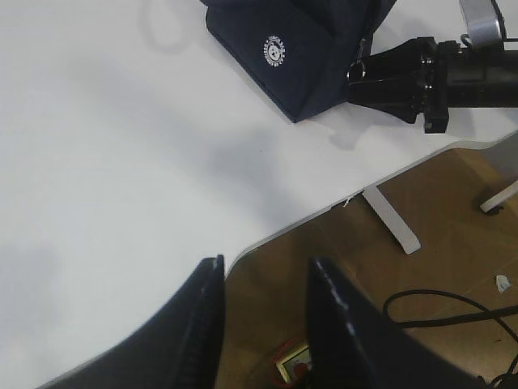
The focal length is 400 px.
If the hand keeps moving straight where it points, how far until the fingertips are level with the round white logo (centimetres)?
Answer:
39 centimeters
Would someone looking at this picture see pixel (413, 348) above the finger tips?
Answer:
No
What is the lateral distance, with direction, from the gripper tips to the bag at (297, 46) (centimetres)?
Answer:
Right by 4 centimeters
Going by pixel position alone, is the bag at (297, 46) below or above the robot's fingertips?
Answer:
Above
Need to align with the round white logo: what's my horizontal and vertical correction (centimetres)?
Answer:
Right by 1 centimeter, up by 5 centimeters
